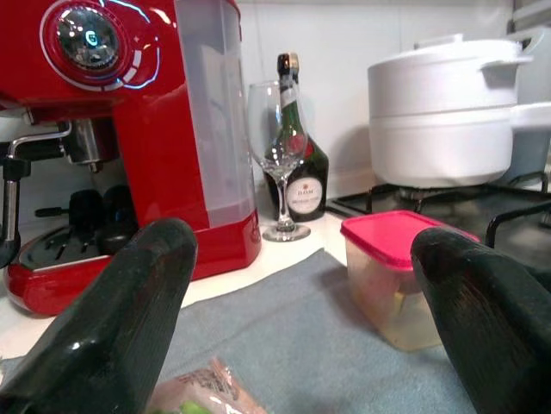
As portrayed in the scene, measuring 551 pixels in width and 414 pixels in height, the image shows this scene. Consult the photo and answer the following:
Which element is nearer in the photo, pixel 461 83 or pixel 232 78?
pixel 232 78

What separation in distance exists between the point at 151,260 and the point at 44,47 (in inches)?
11.72

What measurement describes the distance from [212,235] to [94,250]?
12.2 centimetres

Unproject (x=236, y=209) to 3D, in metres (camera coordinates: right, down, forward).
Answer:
(-0.045, 0.002, 0.378)

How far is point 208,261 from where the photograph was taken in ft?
1.22

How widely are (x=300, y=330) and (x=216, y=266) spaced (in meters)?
0.15

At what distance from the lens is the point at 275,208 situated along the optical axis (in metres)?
0.52

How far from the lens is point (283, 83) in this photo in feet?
1.68

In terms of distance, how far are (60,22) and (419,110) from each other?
0.40 m

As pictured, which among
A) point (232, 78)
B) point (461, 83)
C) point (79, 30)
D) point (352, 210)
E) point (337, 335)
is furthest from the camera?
point (352, 210)

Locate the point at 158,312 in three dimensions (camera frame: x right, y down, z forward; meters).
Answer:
(-0.025, 0.022, 0.074)

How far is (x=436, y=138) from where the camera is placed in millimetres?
448

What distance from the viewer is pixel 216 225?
369 mm

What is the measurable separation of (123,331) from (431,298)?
0.242ft

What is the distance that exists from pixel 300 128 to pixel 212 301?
299 millimetres

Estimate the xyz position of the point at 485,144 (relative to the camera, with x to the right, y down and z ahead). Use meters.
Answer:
(0.267, -0.081, 0.445)

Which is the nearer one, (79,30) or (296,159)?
(79,30)

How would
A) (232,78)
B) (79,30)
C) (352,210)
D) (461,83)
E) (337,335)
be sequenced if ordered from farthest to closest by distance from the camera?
(352,210) → (461,83) → (232,78) → (79,30) → (337,335)

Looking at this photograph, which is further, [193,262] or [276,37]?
[276,37]

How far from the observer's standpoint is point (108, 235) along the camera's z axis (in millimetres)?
351

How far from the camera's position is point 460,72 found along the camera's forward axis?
42.2 centimetres

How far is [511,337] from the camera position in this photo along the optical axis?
6.0cm

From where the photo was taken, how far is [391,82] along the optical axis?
467 millimetres
